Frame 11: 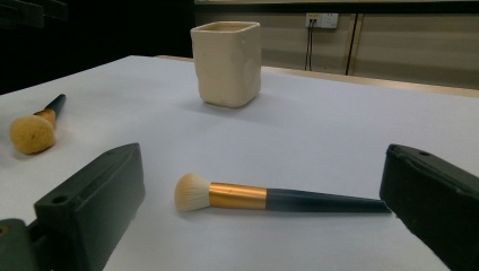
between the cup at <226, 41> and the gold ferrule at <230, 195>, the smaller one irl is the gold ferrule.
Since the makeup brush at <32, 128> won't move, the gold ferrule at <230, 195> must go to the left in the image to meet it.
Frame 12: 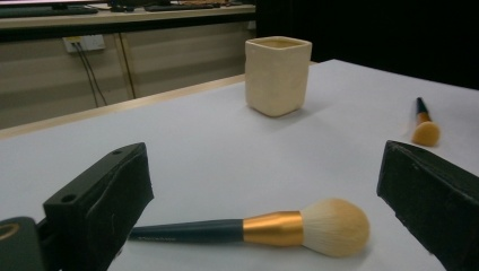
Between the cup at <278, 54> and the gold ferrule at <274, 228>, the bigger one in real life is the cup.
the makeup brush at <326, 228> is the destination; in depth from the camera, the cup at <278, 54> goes closer
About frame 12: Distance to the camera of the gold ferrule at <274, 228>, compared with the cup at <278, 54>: closer.
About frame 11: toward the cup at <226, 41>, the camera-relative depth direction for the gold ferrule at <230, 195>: farther
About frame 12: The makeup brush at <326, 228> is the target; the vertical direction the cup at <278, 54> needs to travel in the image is down.
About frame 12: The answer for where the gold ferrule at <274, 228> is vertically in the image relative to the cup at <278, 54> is down.
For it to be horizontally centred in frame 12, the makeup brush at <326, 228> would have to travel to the left.
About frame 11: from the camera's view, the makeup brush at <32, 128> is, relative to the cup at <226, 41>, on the left.
